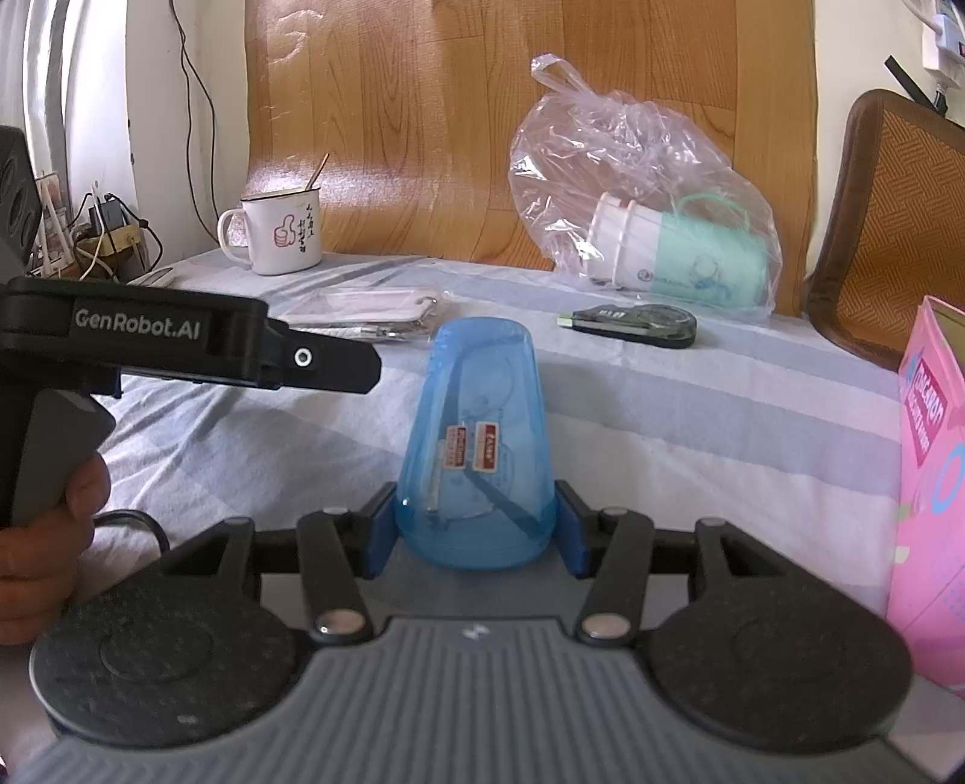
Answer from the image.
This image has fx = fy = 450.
> If the robot picked up the translucent blue case near column 476, row 445 and set it down at the striped cloth near column 693, row 423, would the object move farther from the camera or closer to the camera?
Farther
> Is the 60 millimeters finger gap too small to fit the translucent blue case near column 476, row 445? True or false?
False
> When the translucent blue case near column 476, row 445 is moved to the striped cloth near column 693, row 423, does it go right or left in the photo?
Right
